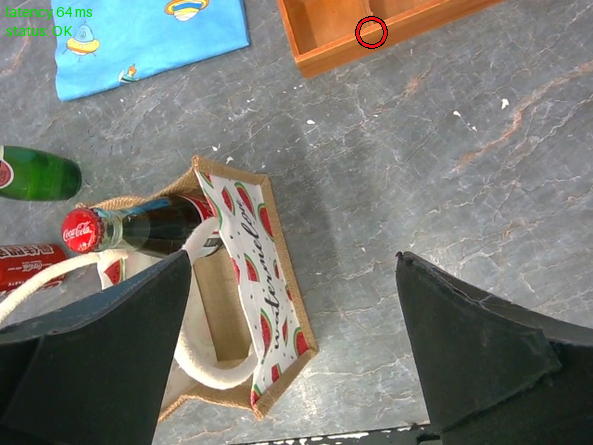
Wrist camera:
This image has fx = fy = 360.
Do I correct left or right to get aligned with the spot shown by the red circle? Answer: right
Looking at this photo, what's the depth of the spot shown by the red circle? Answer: 14.3 in
